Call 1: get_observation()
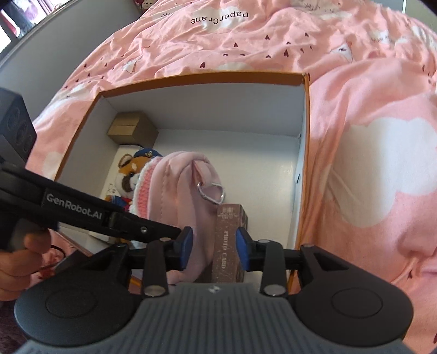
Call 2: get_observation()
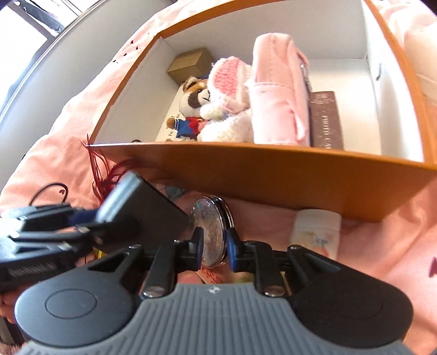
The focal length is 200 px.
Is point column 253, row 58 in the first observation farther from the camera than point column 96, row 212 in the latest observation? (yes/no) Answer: Yes.
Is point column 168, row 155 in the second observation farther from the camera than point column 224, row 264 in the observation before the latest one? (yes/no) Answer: No.
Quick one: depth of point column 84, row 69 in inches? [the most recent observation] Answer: 44.6
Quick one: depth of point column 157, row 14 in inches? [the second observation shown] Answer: 22.9
